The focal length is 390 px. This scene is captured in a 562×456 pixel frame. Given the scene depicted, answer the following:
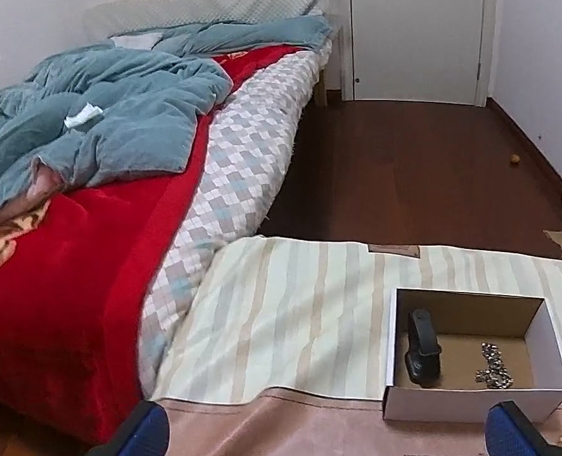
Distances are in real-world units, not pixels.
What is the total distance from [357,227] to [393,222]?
13.2 cm

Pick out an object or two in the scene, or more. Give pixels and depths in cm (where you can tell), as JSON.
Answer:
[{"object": "bed", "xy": [25, 266], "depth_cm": 54.0}, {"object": "silver chain", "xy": [495, 368]}, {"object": "open cardboard box", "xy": [474, 407], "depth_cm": 29.8}, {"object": "black watch band", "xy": [422, 346]}]

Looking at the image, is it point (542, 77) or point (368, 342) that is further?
point (542, 77)

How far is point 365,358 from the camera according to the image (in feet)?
1.321

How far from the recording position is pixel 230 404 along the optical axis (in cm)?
37.8

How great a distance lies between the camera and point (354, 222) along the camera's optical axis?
136.0cm

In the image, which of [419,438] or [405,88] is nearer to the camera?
[419,438]

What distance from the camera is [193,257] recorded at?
54.7 cm

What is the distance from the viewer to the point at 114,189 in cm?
69.8

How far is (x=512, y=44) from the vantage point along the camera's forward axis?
5.588 ft

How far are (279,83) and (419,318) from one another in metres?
1.019

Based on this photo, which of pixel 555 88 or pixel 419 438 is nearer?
pixel 419 438

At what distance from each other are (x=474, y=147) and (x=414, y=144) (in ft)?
1.014

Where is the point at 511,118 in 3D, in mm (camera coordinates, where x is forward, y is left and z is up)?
(1866, -1268, 676)

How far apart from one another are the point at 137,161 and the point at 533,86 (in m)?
1.814

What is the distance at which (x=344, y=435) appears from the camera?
33.4cm

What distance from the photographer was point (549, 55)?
1335 millimetres

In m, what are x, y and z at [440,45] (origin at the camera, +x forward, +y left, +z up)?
(2.040, -0.917, 1.151)
